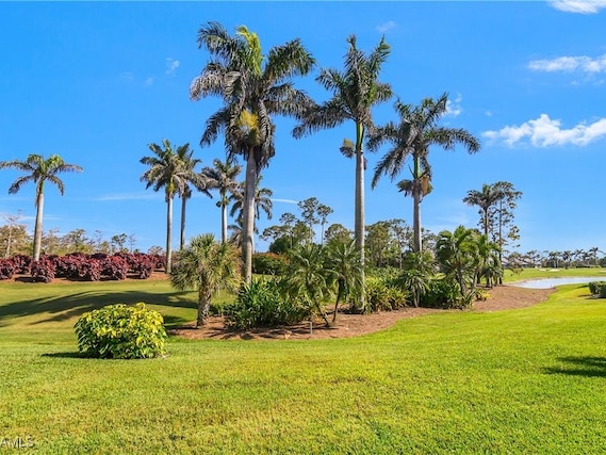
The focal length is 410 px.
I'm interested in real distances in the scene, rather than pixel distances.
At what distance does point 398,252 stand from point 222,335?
172ft

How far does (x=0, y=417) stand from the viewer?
4.48m

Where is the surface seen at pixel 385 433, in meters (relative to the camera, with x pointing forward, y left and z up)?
(4.34, -0.87, -2.17)

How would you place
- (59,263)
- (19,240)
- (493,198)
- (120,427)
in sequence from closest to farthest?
(120,427)
(59,263)
(493,198)
(19,240)

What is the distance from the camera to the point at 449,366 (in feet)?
22.7

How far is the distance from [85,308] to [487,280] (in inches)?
1327

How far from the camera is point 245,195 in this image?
67.0 ft

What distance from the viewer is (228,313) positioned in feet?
56.0

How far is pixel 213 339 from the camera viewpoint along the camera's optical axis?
14.2m

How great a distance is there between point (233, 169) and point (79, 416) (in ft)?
140

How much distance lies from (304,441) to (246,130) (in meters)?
17.5

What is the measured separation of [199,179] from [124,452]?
125ft

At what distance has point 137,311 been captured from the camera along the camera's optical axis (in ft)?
26.6

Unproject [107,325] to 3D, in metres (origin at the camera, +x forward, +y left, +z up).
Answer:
(7.84, 3.75, -1.87)

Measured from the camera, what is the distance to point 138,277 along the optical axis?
112 ft

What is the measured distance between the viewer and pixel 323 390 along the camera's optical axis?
556cm

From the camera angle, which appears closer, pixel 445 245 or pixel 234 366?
pixel 234 366

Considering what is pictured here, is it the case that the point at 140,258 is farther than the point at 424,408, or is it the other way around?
the point at 140,258

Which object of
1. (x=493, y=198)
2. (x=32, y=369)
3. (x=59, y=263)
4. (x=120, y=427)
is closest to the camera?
(x=120, y=427)

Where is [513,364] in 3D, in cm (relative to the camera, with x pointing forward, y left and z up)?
(700, -359, -234)

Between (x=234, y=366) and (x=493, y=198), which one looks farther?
(x=493, y=198)

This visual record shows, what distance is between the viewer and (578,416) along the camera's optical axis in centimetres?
484

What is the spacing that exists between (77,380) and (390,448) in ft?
14.7
